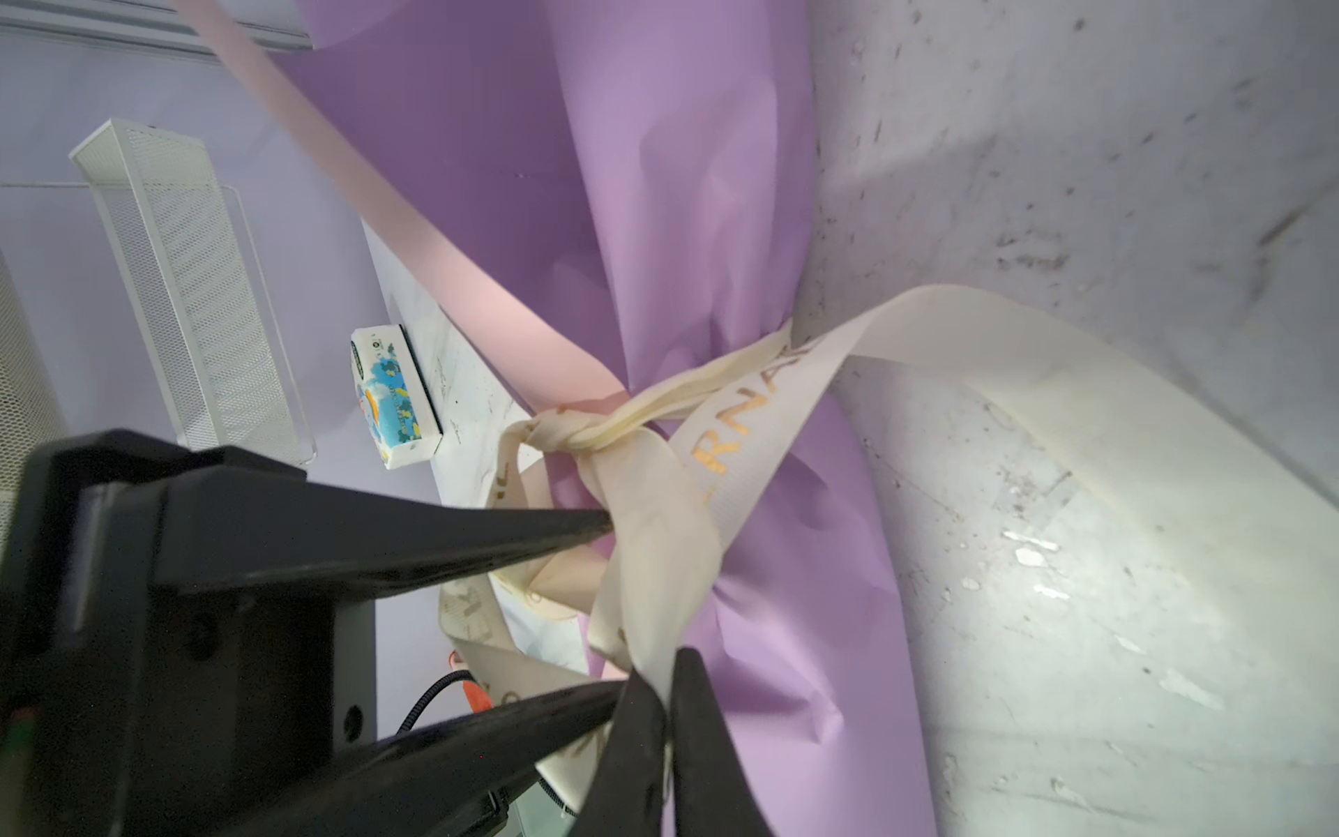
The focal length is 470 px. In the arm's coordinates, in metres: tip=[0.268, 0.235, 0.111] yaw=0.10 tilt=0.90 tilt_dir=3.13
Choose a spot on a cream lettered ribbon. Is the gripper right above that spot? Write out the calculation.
Cream lettered ribbon: pixel (1197, 489)
Spot straight below the gripper: (756, 599)
Gap right in the image ≈ 0.059 m
Gap up in the image ≈ 0.032 m
Image right, in the arm's axes = (cos(yaw), sin(yaw)) = (cos(0.10), sin(0.10)) = (0.995, 0.100)
Image up, in the arm's axes = (-sin(yaw), cos(yaw)) = (-0.100, 0.995)
Move = gap right * image right + gap up * image up = 0.059 * (0.995, 0.100) + 0.032 * (-0.100, 0.995) = (0.056, 0.038) m
Target = tip + move = (0.268, 0.235) + (0.056, 0.038) = (0.324, 0.273) m
Distance to move = sqrt(0.056^2 + 0.038^2) = 0.068 m
Lined up (within 0.02 m)? 0.068 >= 0.02, so no
